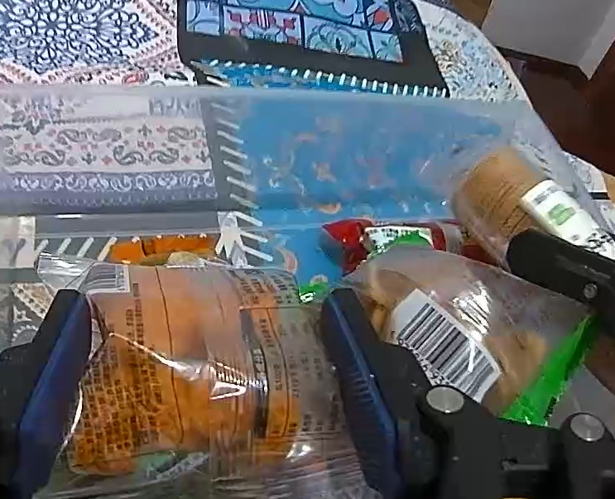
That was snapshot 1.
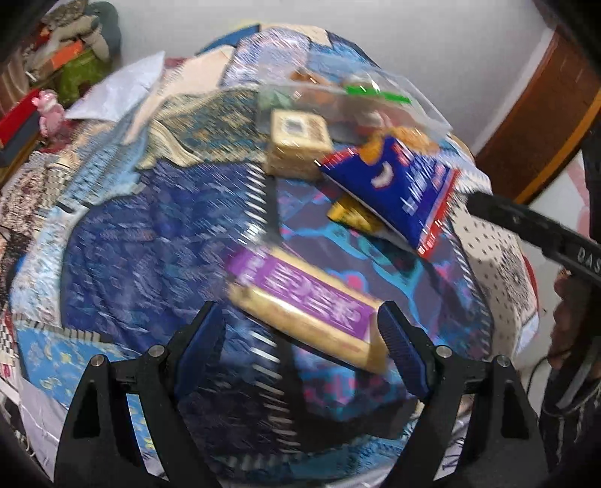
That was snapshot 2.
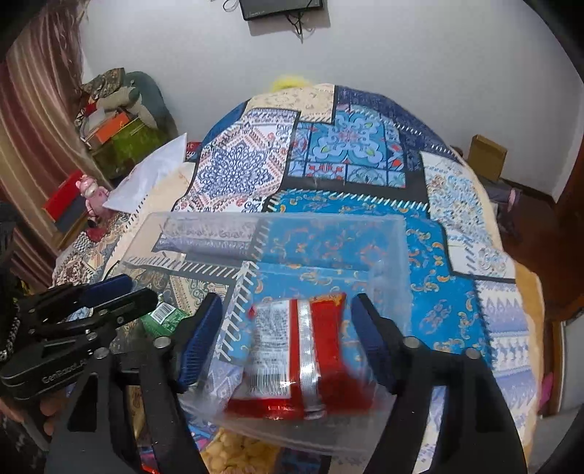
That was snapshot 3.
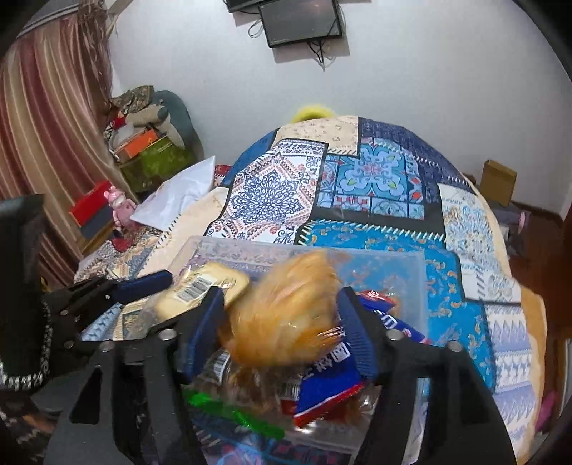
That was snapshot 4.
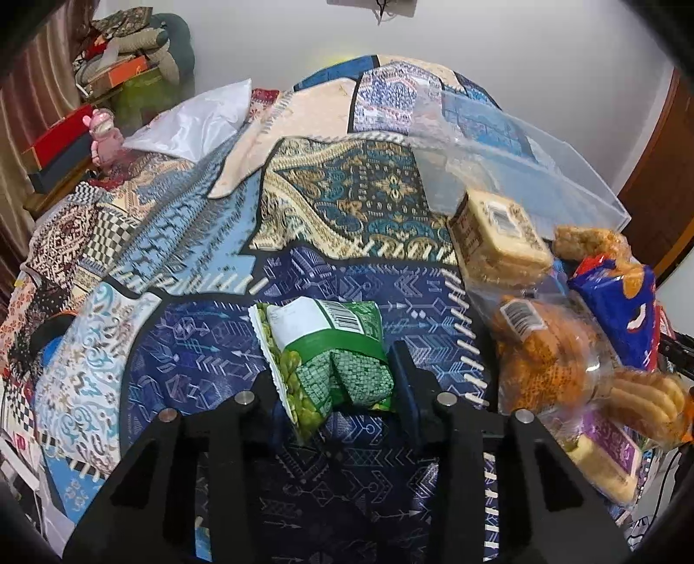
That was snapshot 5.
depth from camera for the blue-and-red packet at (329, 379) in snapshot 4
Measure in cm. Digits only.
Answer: 11
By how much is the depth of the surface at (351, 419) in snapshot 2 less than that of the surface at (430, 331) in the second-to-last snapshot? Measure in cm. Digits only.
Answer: 6
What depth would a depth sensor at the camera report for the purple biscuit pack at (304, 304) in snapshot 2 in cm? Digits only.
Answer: 12
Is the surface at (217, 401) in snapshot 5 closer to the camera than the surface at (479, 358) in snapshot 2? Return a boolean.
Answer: true
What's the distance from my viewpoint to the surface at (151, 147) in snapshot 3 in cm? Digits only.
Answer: 125
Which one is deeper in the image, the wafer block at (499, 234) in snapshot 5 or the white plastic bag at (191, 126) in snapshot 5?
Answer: white plastic bag
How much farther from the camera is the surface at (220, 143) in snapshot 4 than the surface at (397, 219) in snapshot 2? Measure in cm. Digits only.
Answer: 133
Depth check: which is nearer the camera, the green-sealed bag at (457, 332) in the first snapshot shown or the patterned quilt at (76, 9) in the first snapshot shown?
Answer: green-sealed bag
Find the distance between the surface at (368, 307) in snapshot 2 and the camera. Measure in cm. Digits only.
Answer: 13
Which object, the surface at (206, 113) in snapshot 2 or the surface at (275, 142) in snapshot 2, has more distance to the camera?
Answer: surface at (206, 113) in snapshot 2
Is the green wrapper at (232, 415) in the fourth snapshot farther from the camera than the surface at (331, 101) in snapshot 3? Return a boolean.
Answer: false
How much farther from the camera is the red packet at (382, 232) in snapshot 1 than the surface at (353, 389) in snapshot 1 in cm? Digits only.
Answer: 13
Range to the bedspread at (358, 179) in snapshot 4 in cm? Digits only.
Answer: 38
